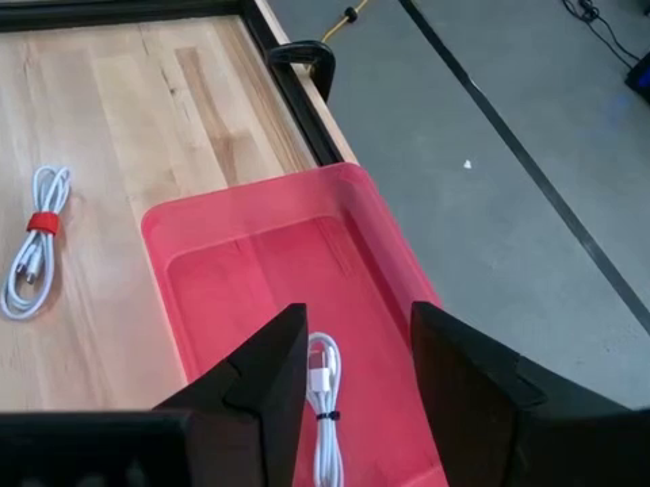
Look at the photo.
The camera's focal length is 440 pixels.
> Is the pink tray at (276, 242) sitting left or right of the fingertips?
Left, as far as I can tell.
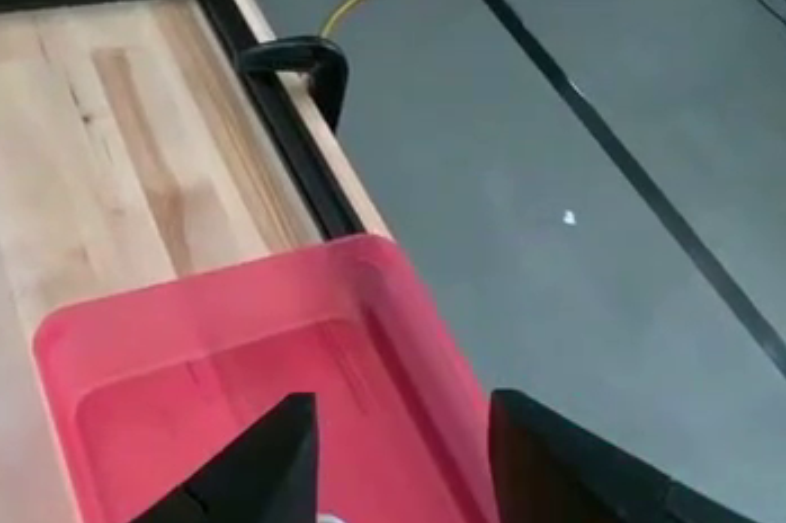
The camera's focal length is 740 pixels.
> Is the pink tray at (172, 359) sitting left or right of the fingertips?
Left, as far as I can tell.
